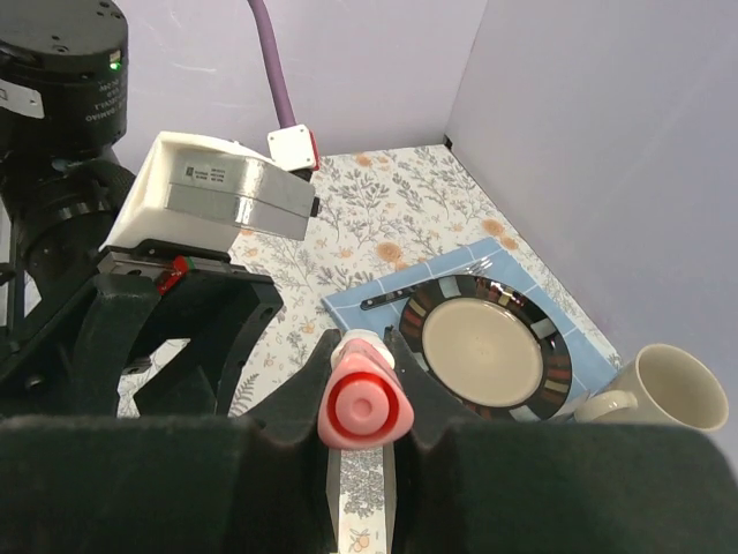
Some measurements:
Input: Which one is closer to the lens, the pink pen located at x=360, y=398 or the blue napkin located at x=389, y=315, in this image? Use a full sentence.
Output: From the camera's viewpoint, the closer of the pink pen located at x=360, y=398 and the blue napkin located at x=389, y=315 is the pink pen.
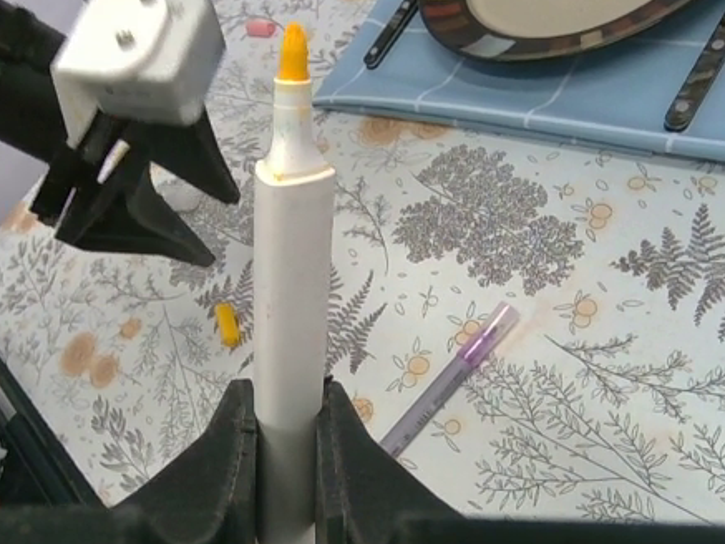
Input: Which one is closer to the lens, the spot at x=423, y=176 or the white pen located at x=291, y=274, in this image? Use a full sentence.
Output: From the camera's viewpoint, the closer of the spot at x=423, y=176 and the white pen located at x=291, y=274 is the white pen located at x=291, y=274.
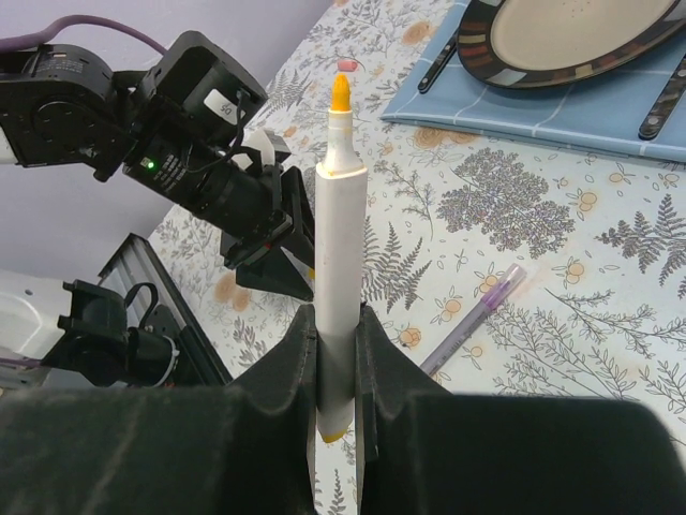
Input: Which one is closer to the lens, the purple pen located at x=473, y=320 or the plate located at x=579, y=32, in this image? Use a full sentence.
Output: From the camera's viewpoint, the closer of the purple pen located at x=473, y=320 and the plate located at x=579, y=32 is the purple pen.
